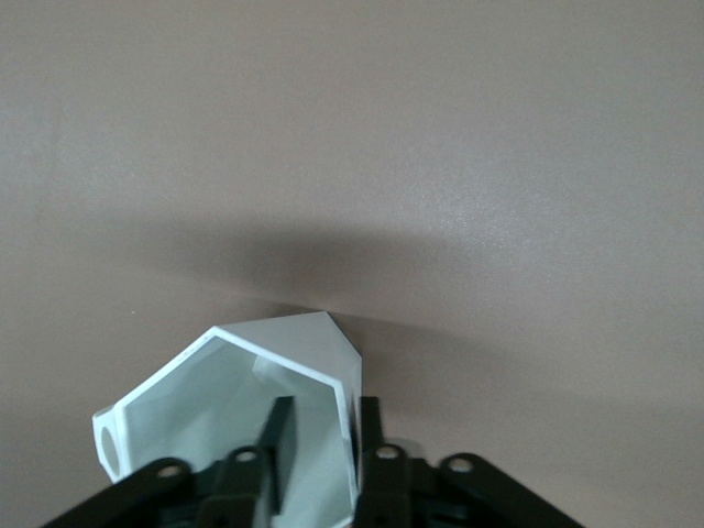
[request] Looking at this photo, what's the depth of the cup @ x=221, y=408? I need it in centimeters.
[reply] Around 18.7 centimetres.
[request] Please determine how far apart pixel x=527, y=356 and the cup @ x=221, y=408 are. I need it in centimeters.
[reply] Around 15.3 centimetres.
[request] What depth would a depth sensor at the camera report for pixel x=56, y=43? I need it in centimeters.
[reply] Around 23.9 centimetres.
[request] How far is pixel x=521, y=259 from where the picture was taken? I need it in centimeters.
[reply] Around 21.8 centimetres.
[request] Range to pixel x=473, y=57? I need it in centimeters.
[reply] Around 21.4 centimetres.
